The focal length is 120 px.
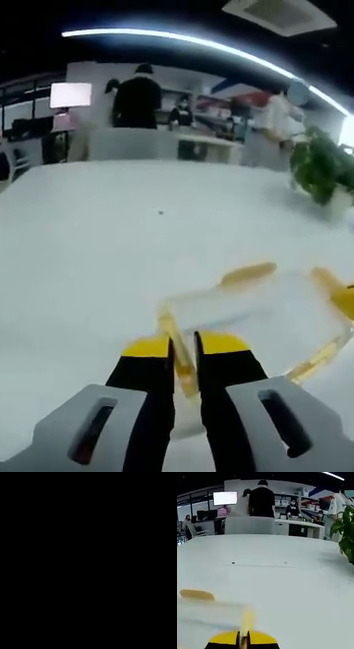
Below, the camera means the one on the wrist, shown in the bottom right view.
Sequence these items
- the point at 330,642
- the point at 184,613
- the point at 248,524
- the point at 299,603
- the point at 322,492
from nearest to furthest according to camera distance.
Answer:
the point at 330,642 < the point at 184,613 < the point at 299,603 < the point at 248,524 < the point at 322,492

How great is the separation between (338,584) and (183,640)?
1.487 feet

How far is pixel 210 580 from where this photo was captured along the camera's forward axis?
0.33m

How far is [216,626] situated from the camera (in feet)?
0.60

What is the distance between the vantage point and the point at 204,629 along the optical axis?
0.17 metres

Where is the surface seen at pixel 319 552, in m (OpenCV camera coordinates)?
(0.316, -0.048, 0.648)

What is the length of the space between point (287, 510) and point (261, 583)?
4090mm

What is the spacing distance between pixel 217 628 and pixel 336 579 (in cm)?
41.1

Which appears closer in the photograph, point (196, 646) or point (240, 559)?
point (196, 646)

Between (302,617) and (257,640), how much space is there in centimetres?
17.7

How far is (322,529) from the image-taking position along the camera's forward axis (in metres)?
2.67

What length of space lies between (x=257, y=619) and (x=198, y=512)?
527.0 centimetres

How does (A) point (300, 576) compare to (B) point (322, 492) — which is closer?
(A) point (300, 576)

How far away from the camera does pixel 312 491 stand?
4.48m

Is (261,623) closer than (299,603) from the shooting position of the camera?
Yes

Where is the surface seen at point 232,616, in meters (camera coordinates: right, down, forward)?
(-0.061, 0.108, 0.208)

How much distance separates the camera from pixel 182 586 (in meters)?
0.29

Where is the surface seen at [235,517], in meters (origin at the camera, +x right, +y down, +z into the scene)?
(-0.253, -0.385, 0.996)

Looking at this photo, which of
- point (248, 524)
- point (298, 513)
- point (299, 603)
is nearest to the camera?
point (299, 603)

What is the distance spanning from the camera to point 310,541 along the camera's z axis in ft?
3.06

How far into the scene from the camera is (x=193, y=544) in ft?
2.43

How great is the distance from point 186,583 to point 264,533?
2.719 feet

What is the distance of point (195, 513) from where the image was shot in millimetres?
4629
